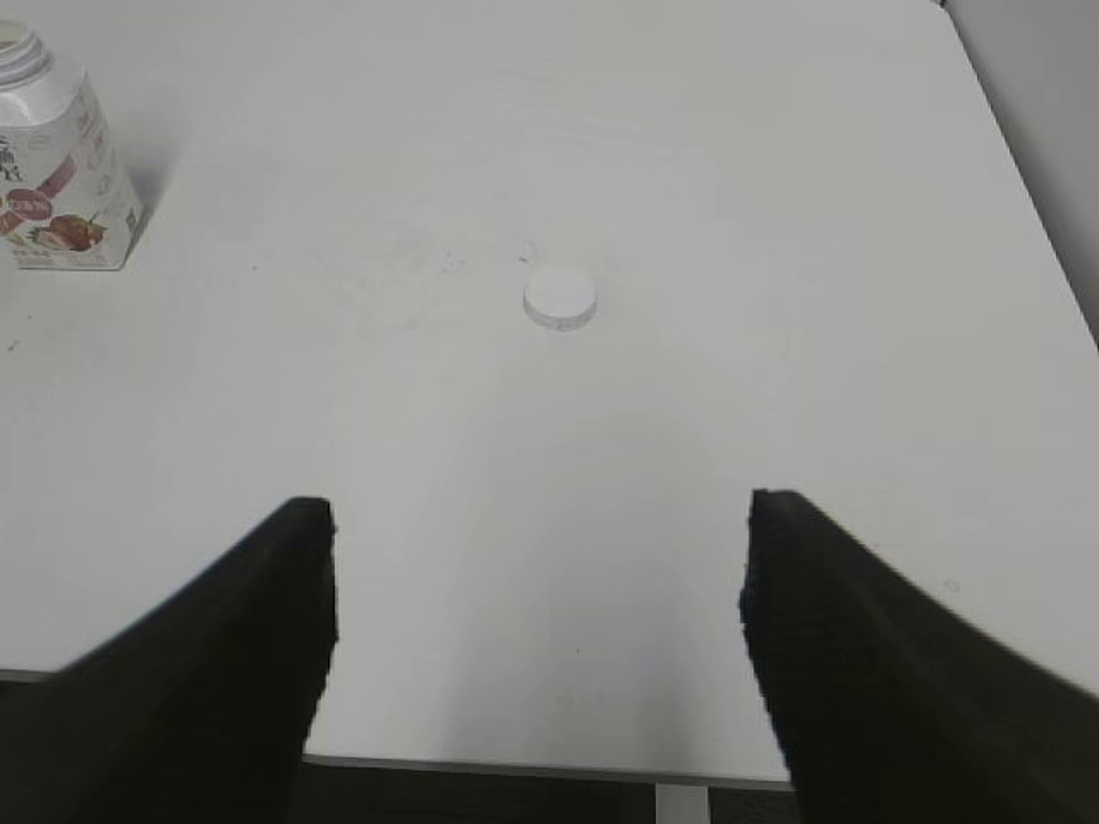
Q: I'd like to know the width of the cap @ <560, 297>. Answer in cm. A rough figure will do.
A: About 4 cm.
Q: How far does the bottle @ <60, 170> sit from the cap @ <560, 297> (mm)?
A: About 242 mm.
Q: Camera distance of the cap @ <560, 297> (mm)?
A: About 443 mm.
